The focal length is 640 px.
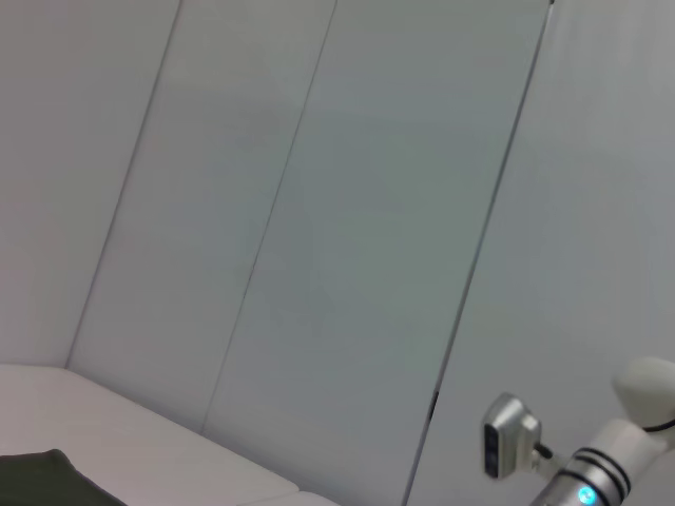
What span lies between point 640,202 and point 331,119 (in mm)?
482

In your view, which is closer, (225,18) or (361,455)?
(361,455)

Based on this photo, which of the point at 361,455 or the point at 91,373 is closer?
the point at 361,455

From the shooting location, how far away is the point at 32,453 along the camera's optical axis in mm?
717

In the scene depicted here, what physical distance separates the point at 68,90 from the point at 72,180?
6.05 inches

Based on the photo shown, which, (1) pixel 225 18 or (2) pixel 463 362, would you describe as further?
(1) pixel 225 18

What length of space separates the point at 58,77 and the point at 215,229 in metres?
0.356

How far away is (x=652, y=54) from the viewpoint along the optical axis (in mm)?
866

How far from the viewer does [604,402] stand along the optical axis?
0.805 metres

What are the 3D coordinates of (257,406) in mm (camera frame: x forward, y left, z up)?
(1011, 114, -235)

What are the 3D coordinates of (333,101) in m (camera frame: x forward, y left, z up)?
(1.065, -0.005, 0.257)

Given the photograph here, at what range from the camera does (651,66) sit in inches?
33.99

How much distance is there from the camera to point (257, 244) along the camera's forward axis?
1072mm

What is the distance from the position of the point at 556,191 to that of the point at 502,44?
244mm

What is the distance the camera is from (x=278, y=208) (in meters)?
1.069

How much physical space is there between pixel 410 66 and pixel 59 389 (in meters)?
0.764

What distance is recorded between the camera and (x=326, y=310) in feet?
3.260

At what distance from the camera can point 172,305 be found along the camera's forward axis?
3.682 feet

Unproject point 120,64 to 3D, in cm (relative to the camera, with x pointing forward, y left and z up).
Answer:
(115.7, 37.4, 34.3)

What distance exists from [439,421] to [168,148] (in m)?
0.695

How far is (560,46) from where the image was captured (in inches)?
36.25
